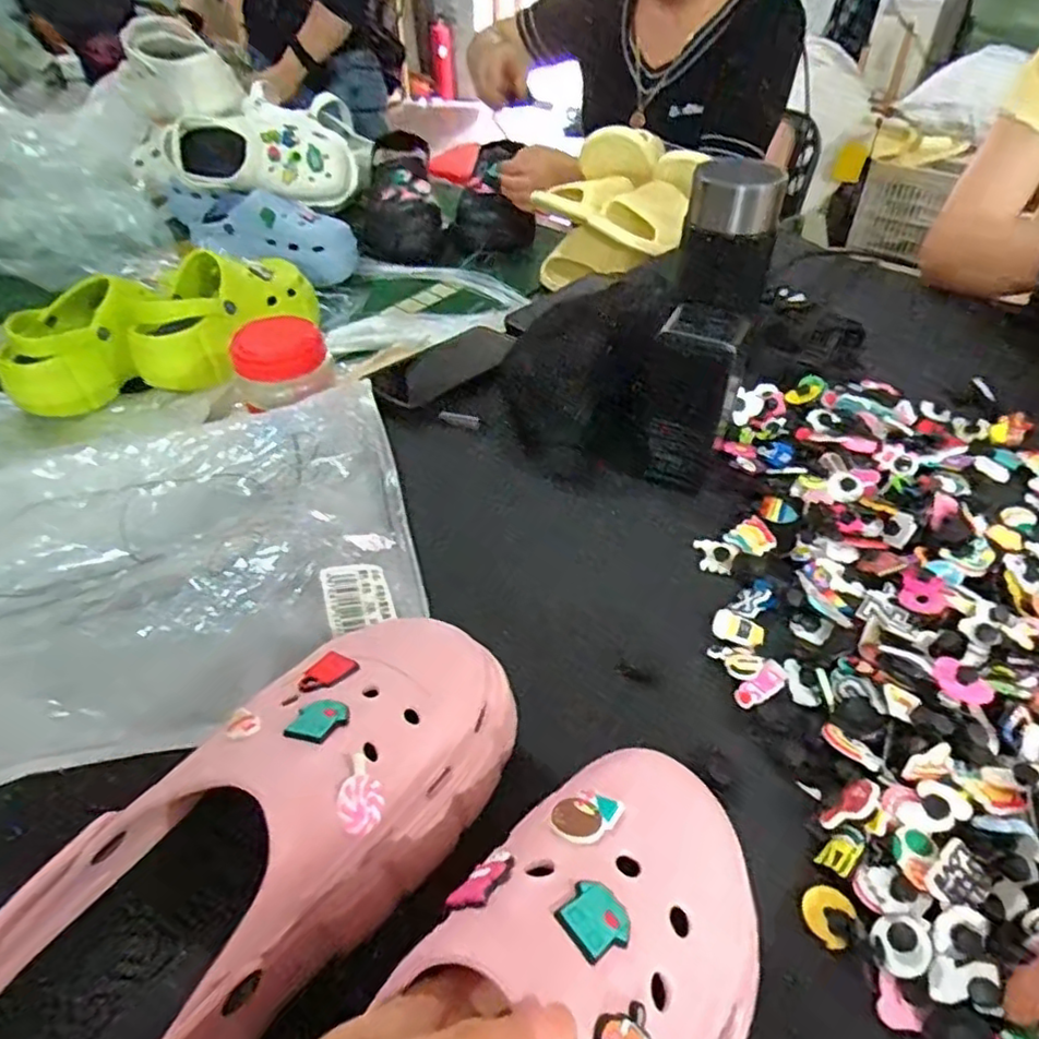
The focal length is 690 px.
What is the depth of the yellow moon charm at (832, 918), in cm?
31.5
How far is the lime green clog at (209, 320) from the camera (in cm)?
82.4
